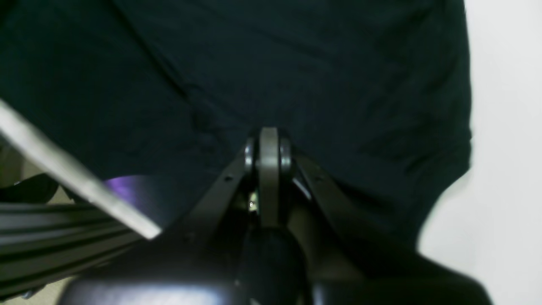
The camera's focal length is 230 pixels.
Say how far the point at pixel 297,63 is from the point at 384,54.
approximately 9.3 centimetres

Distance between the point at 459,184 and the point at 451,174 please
approximately 1.2 centimetres

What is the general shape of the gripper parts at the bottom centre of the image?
Long and narrow.

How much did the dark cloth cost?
The photo cannot show what the dark cloth cost.

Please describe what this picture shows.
A dark, slightly rumpled cloth lies on a pale surface, with the dark parts of a gripper reaching in from the bottom edge and a ribbed, dark object at the lower left.

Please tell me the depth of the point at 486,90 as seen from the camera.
approximately 22.5 centimetres

